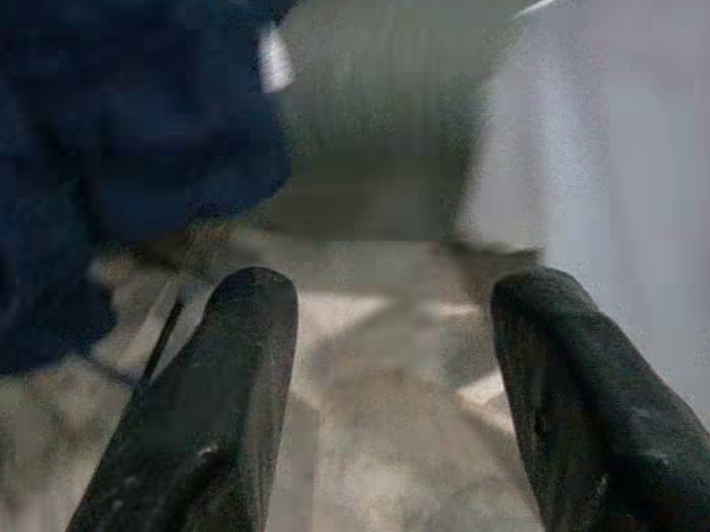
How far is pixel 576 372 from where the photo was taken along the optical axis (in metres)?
0.065

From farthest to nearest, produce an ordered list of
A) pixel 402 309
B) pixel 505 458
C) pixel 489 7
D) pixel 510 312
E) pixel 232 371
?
1. pixel 402 309
2. pixel 505 458
3. pixel 489 7
4. pixel 510 312
5. pixel 232 371

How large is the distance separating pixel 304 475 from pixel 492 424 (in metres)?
0.279

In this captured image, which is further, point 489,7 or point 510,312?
point 489,7

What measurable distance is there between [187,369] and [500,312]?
57 mm

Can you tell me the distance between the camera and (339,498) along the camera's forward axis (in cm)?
74.6

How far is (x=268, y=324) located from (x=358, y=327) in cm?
79.0

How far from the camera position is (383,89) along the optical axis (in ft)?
1.800

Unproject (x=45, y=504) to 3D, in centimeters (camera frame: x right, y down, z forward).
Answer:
(-49.2, 38.1, 85.9)

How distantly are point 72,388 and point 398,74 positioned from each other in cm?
80.9

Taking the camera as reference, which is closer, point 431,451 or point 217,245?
point 431,451

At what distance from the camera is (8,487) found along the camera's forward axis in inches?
35.45

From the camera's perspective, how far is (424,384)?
2.585ft

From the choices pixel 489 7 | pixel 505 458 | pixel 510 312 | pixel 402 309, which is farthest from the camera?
pixel 402 309

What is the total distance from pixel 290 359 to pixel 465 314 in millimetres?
747

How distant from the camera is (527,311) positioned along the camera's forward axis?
0.084 metres

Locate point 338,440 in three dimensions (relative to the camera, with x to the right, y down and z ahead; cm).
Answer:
(-2.4, 25.5, 78.8)

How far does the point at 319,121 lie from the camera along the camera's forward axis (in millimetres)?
589

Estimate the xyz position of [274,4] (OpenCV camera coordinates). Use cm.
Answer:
(-6.7, -21.9, 44.7)

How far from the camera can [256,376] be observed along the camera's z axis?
0.213ft

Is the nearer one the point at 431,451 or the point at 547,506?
the point at 547,506

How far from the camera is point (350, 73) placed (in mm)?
562

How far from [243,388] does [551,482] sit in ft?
0.145
